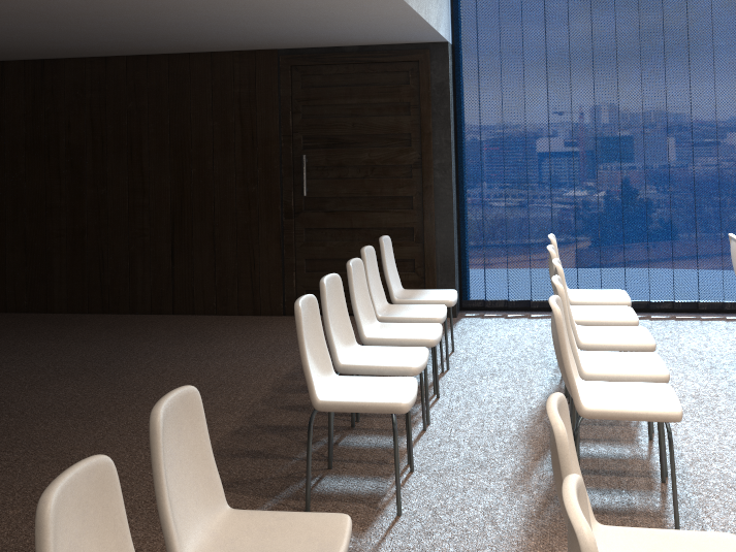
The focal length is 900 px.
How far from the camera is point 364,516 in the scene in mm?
4253

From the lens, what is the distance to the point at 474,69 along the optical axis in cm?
810

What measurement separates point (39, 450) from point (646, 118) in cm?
550

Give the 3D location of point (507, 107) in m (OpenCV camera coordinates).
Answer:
(1.26, -1.50, 8.07)

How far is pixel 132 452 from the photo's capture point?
513 centimetres

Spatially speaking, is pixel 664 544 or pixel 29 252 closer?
pixel 664 544

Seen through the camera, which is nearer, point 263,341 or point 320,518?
point 320,518

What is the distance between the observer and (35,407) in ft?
19.6

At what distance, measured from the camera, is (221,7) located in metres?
5.33

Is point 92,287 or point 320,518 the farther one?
point 92,287

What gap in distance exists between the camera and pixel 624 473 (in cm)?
465

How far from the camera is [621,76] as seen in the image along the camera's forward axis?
7842 millimetres

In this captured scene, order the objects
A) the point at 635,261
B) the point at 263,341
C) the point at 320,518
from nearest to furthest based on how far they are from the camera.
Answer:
1. the point at 320,518
2. the point at 263,341
3. the point at 635,261

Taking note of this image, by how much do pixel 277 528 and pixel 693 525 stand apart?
1960 mm

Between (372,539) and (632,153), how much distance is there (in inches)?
198

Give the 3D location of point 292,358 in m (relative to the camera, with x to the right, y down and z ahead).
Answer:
(-0.56, 0.60, 7.01)

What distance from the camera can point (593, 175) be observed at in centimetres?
807

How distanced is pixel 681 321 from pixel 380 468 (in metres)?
4.06

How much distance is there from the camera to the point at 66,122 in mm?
8638

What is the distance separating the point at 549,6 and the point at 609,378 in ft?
14.3

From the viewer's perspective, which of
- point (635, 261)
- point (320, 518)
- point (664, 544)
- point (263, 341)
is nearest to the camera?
point (664, 544)

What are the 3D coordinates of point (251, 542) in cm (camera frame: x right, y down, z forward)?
(-35, 79, 296)

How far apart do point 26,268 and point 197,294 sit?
5.78 feet
